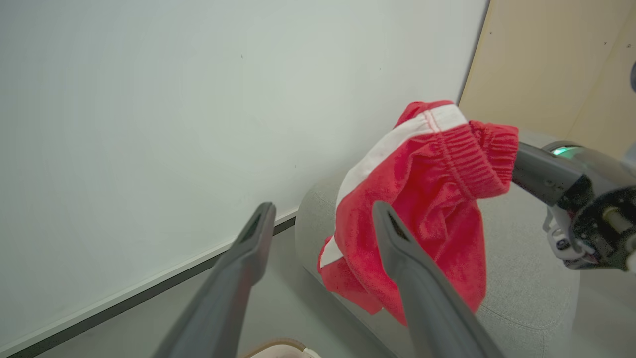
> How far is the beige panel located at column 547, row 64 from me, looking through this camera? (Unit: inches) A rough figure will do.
It's roughly 44 inches from the lens.
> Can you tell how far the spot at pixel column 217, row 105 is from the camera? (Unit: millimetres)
593 millimetres from the camera.
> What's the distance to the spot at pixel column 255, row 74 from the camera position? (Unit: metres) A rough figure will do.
0.62 metres.
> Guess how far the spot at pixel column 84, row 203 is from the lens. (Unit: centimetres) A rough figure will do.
That's 49 centimetres.
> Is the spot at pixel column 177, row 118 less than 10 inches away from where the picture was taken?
no
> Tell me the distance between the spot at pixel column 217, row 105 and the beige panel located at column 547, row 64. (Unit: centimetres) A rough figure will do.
Best guess: 153 centimetres.
